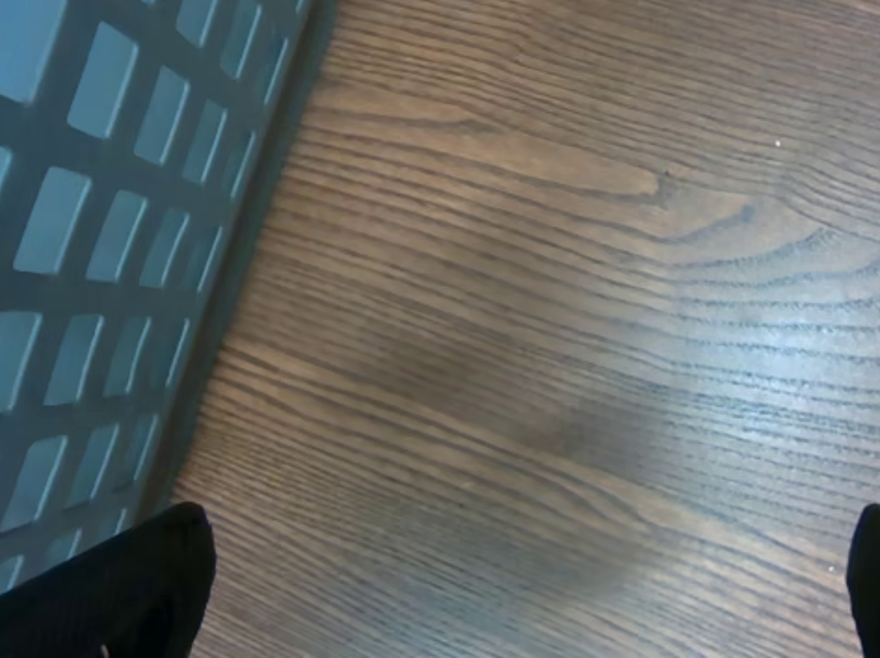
the grey basket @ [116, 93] ahead of fingertips along the gripper's axis (cm) = 9.0
the grey basket sideways correction (cm; use signs: + is left) = 10.2
